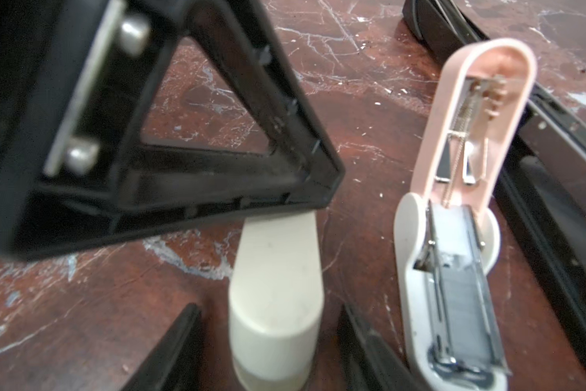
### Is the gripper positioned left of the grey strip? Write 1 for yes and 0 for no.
1

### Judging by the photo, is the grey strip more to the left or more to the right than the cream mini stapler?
right

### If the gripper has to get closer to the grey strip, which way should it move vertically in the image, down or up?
up

